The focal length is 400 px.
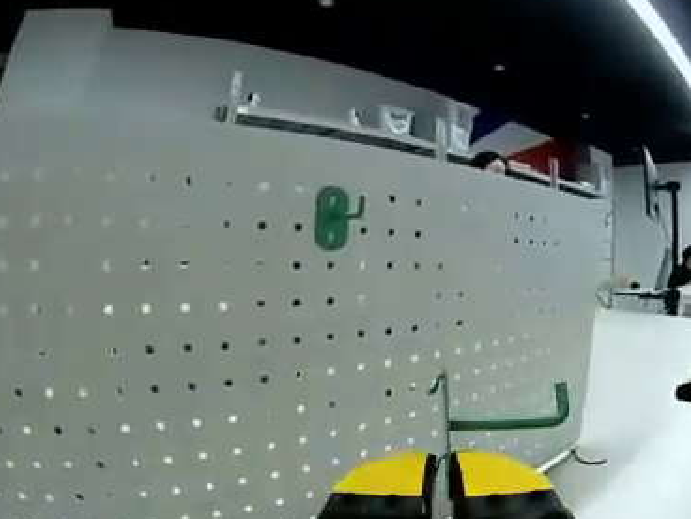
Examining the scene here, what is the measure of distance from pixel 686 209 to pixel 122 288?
6.164 meters

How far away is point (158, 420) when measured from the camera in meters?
0.227

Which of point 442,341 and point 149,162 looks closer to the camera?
point 149,162

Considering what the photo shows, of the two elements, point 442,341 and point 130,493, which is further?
point 442,341

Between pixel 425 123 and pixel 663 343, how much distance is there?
2.732 metres

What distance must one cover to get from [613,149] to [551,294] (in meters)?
5.310

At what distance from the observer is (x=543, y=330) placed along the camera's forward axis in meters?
0.409

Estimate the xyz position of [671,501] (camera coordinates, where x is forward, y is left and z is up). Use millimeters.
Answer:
(284, -364, -295)

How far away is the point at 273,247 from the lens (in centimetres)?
26.3

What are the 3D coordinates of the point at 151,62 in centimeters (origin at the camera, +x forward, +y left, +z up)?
(234.5, 146.2, 135.2)

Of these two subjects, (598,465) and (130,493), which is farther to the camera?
(598,465)

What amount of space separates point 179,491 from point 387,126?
2756mm

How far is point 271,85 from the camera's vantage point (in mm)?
2783

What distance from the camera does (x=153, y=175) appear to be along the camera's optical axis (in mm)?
224

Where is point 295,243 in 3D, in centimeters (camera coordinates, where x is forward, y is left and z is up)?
(27.1, 3.4, 1.1)

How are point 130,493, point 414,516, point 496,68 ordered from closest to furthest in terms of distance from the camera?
point 414,516 < point 130,493 < point 496,68

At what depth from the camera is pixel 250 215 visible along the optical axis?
0.837ft

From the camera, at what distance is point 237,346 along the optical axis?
0.254m

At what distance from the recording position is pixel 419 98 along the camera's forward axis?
11.210 ft

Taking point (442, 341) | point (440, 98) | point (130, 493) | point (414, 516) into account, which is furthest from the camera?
point (440, 98)

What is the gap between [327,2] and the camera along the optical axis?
2.327 m

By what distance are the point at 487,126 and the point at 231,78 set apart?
104.68 inches

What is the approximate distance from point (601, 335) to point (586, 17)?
243.5 cm
